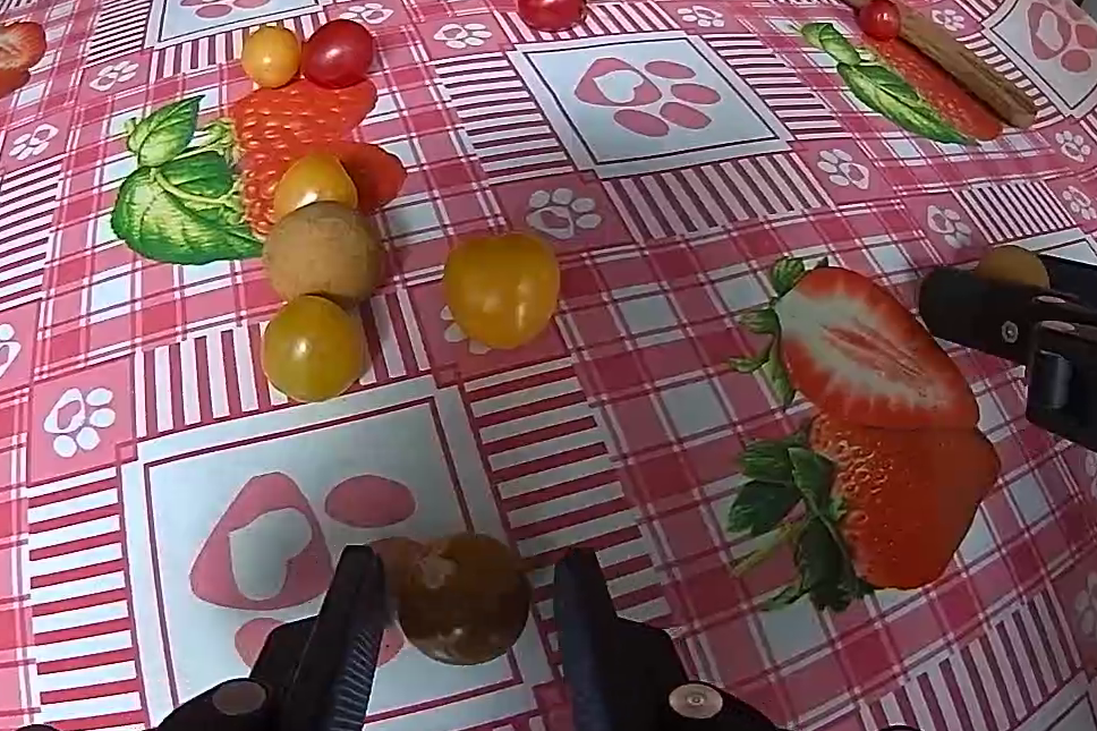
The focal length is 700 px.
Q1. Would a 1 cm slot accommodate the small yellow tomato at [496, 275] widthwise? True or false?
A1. False

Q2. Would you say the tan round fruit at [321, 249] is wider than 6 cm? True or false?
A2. False

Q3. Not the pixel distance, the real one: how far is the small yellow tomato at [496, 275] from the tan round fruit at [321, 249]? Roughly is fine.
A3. 4 cm

